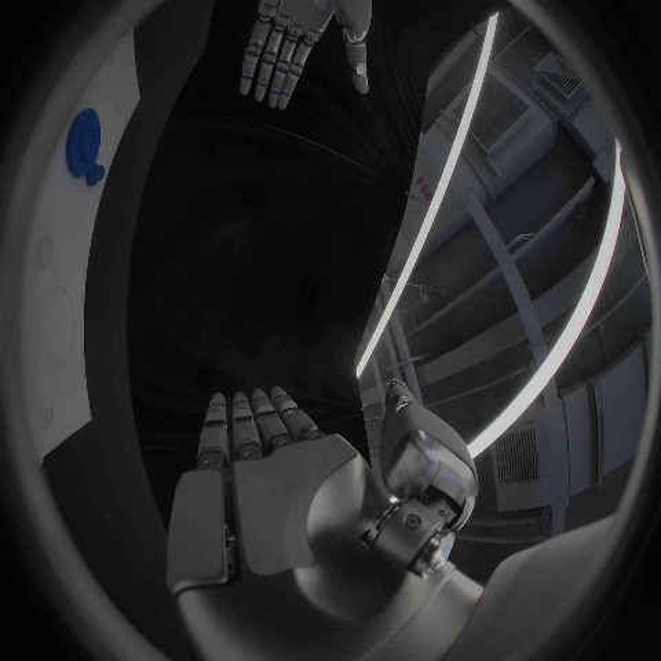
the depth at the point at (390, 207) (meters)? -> Approximately 0.934 m
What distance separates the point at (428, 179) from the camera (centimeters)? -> Approximately 181.0 cm
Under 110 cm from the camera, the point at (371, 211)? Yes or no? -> Yes
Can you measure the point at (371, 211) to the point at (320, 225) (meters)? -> Approximately 0.319 m
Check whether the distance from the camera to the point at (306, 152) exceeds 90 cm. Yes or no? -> No
